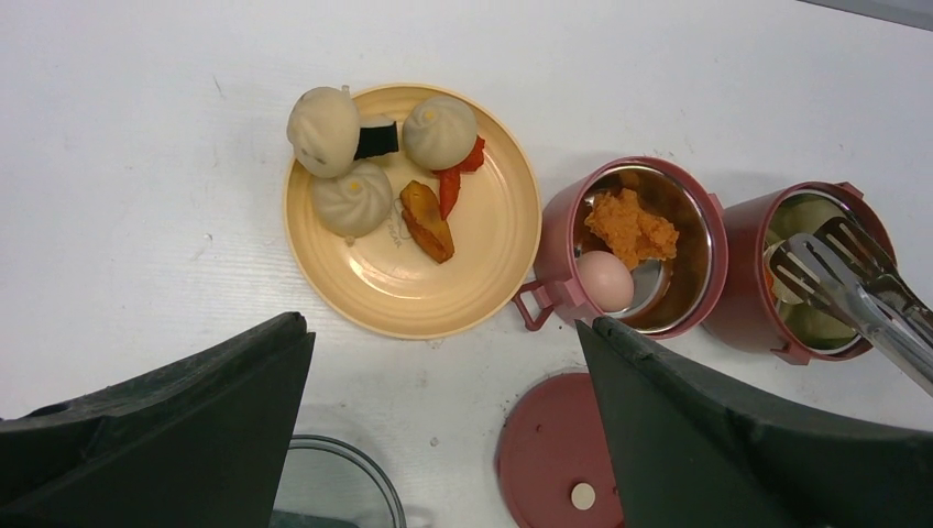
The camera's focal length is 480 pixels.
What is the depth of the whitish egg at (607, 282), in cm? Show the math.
True size ~ 5.1 cm
Edge pixels: (597, 251), (617, 311)
Size in pixels = sqrt((617 - 597)**2 + (311 - 251)**2) = 63 px
Depth = focal length * true size / size in pixels = 480 * 5.1 / 63 = 38.9 cm
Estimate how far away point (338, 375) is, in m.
0.36
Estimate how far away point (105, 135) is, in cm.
33.6
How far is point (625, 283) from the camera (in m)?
0.39
